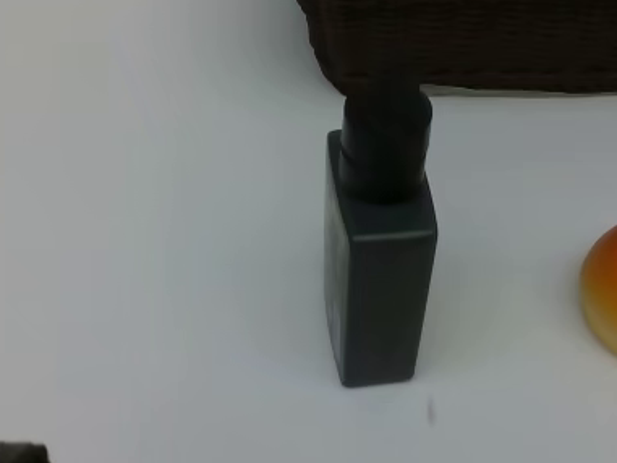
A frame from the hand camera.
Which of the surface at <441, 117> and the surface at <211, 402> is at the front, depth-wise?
The nearer one is the surface at <211, 402>.
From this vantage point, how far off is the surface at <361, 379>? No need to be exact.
17 in from the camera.
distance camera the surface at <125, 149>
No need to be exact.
20 in.
